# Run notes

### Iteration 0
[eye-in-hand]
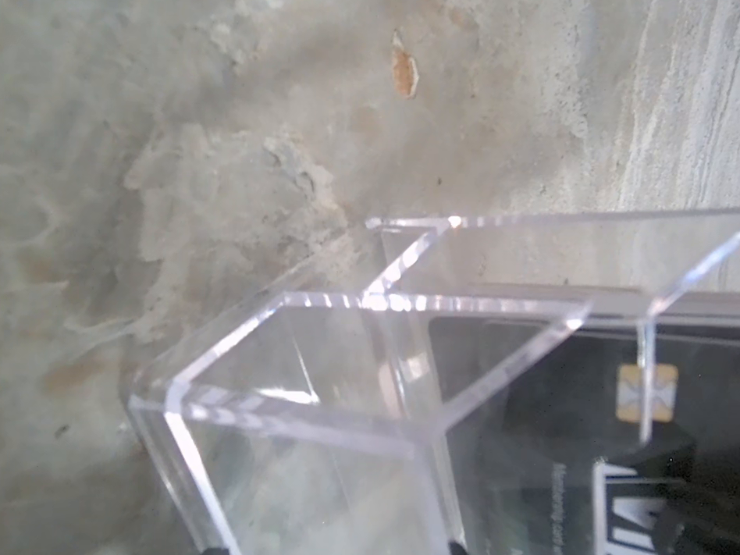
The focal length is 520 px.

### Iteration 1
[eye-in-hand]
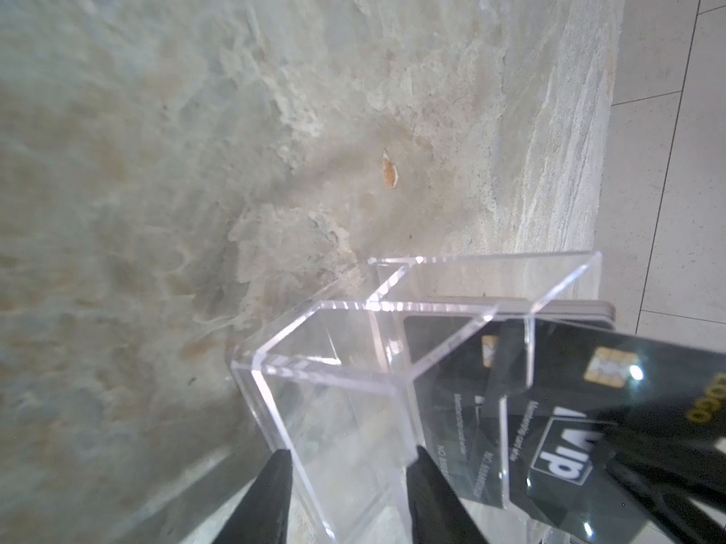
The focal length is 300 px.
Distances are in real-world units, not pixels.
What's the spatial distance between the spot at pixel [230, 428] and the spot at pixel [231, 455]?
8 millimeters

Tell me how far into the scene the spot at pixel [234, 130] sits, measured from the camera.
75 millimeters

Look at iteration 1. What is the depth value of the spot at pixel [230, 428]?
82 millimeters

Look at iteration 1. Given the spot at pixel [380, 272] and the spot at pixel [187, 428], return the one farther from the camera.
The spot at pixel [380, 272]

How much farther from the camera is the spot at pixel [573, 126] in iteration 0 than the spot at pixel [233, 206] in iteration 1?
95 millimeters

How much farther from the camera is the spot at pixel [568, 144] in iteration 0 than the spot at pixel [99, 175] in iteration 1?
114 millimeters

